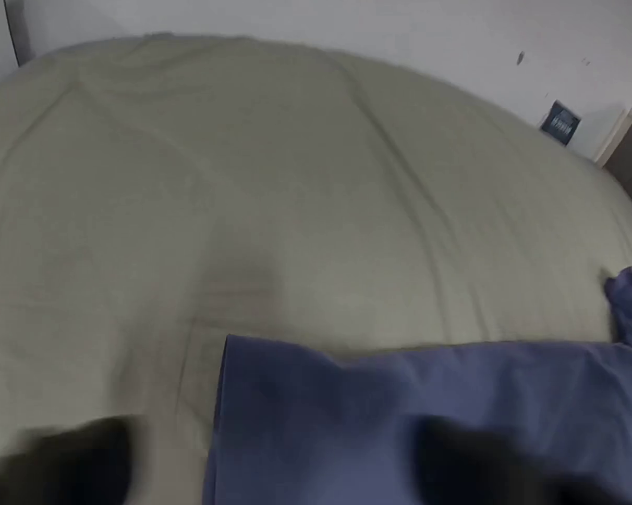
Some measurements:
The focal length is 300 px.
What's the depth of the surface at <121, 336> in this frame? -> 0.120 meters.
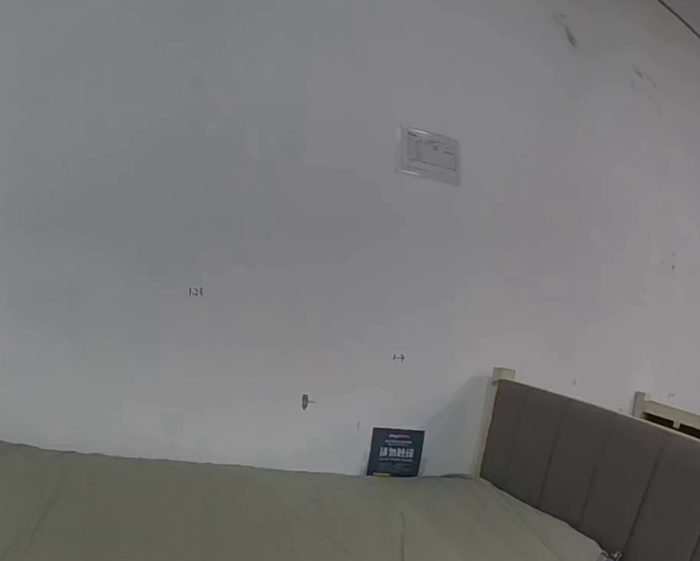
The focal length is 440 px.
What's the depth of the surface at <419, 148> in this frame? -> 1.385 meters.
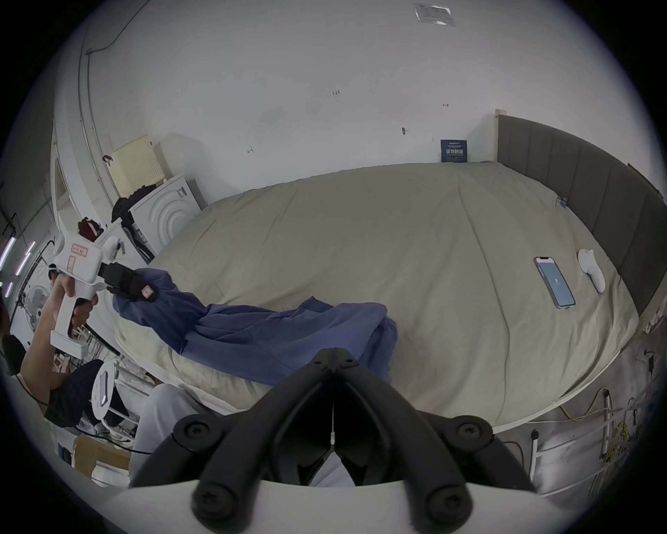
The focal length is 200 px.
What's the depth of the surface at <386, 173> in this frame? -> 0.837 meters.
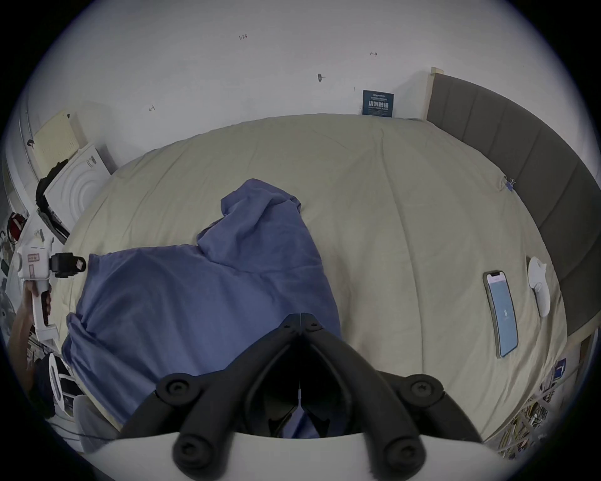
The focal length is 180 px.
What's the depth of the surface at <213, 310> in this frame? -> 0.173 meters.
